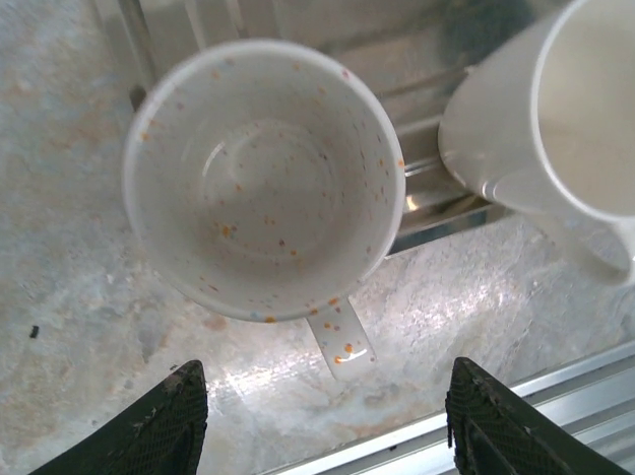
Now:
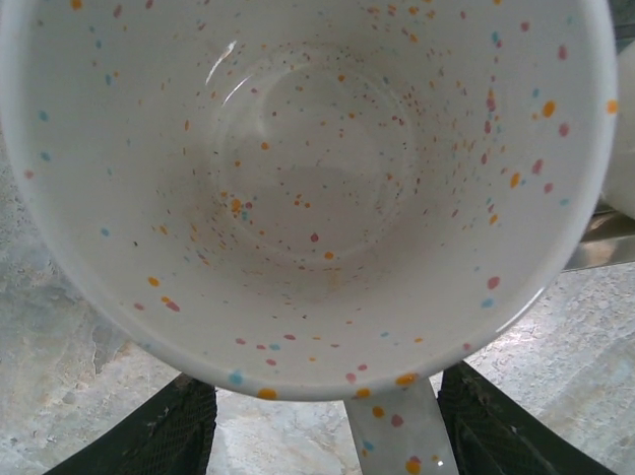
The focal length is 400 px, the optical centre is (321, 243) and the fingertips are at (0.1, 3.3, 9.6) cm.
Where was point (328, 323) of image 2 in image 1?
[296, 289]
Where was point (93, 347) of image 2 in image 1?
[140, 345]
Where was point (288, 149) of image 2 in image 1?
[254, 187]
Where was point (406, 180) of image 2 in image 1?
[336, 195]
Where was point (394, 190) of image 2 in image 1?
[329, 202]
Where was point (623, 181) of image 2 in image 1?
[472, 176]
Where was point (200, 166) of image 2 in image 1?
[198, 209]
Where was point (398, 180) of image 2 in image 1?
[330, 195]
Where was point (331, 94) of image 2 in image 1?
[276, 147]
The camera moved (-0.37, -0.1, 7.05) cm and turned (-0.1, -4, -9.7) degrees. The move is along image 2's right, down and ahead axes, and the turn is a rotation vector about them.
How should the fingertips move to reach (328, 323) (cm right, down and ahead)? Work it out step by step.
In image 1: (296, 289)
Lens distortion: small
Without the rotation = (296, 289) rotated by (0.1, 4, 9.7) degrees = (317, 286)
Parallax in y = 286 - 323 = -37 px
Pixels from centre = 286 - 243 = 43 px
Depth = (focal length * move down - pixels from centre * move ahead) / parallax = (400 * (-0.1) - 43 * 7.05) / (-37) = (-40 - 303.15) / (-37) = -343.15 / (-37) = 9.3 cm
Right of the camera = (x - centre x) * depth / focal length = (328 - 321) * 9.3 / 400 = 0.2 cm
Down from the camera = (y - centre y) * depth / focal length = (323 - 243) * 9.3 / 400 = 1.9 cm
From the fingertips = (right, down, depth) - fingertips = (0.2, 1.9, 9.3) - (0.1, 3.3, 9.6) = (0.1, -1.4, -0.3) cm
Between the fingers? maybe
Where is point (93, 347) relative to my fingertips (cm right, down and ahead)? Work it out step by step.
In image 1: (140, 345)
Lens distortion: small
Without the rotation = (140, 345) rotated by (0.1, 4, 9.7) degrees = (159, 313)
Parallax in x = 159 - 93 = 66 px
Pixels from centre = 159 - 321 = -162 px
Depth = (focal length * move right - pixels from centre * move ahead) / parallax = (400 * (-0.37) - (-162) * 7.05) / 66 = (-148 - (-1142.1)) / 66 = 994.1 / 66 = 15.1 cm
Right of the camera ~ -8.8 cm
Down from the camera ~ 4.0 cm
From the fingertips = (right, down, depth) - fingertips = (-8.8, 4.0, 15.1) - (0.1, 3.3, 9.6) = (-8.9, 0.7, 5.5) cm
Between the fingers? no
